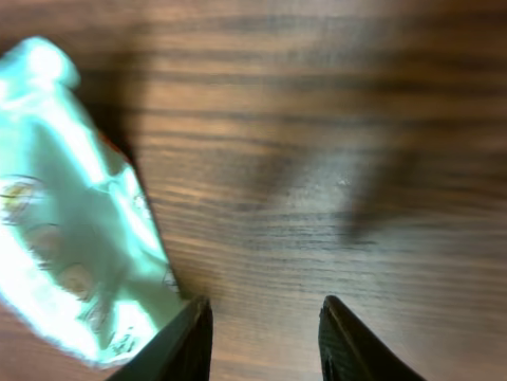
Tell the distance of the fingers tips to the green snack pouch located at x=38, y=204. Use mm. Digits only. Answer: 74
